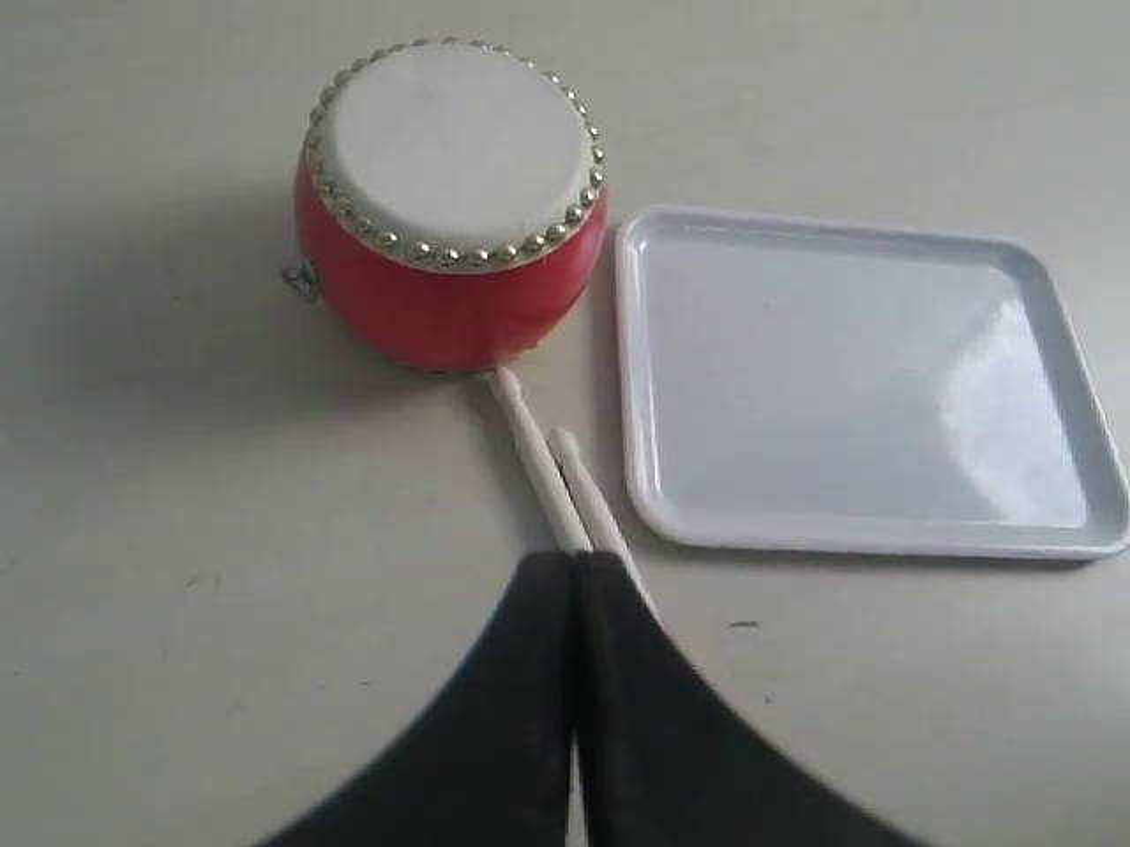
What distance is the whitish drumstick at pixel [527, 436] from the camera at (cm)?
41.1
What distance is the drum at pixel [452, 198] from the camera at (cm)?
34.0
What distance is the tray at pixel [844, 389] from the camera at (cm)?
45.5
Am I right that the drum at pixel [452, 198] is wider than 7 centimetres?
Yep
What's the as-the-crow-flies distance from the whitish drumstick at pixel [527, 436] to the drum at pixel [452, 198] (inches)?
4.9
